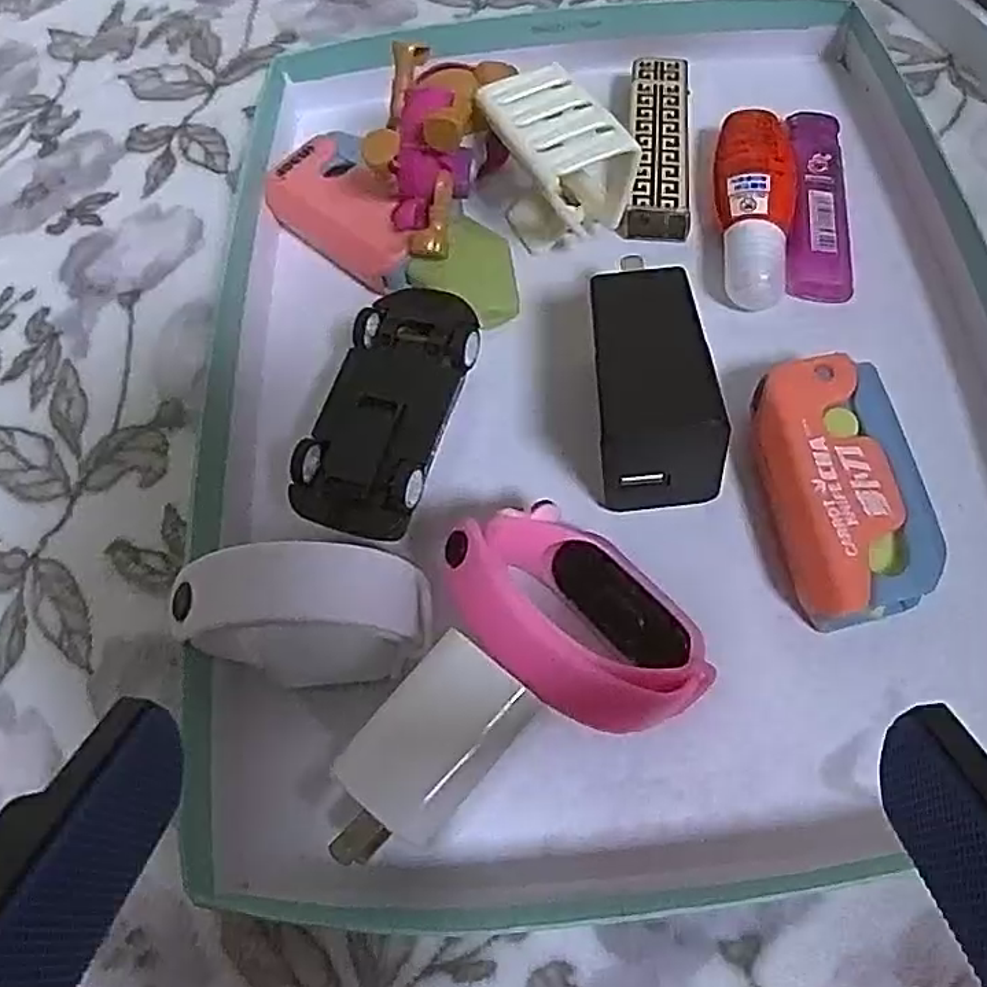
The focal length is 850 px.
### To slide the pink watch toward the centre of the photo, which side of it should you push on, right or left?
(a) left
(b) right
(b)

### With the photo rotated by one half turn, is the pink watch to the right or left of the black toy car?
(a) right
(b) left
(b)

